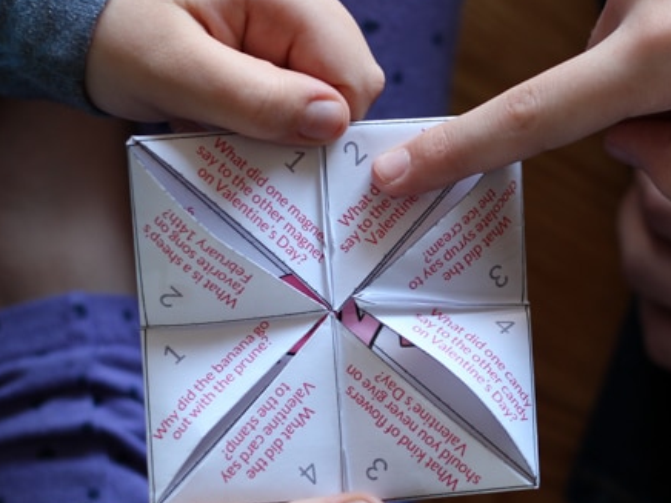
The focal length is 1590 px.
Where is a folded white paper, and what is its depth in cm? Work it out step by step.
Pixel: (327, 323)
Opposite edges: (136, 246), (533, 409)
Span in pixels = sqrt((533 - 136)^2 + (409 - 246)^2) = 429 px
Real span: about 11.2 cm
Depth = focal length * real span / span in pixels = 1590 * 11.2 / 429 = 41.5 cm
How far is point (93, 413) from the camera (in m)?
0.496
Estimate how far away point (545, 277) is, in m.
0.617
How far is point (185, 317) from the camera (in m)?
0.414
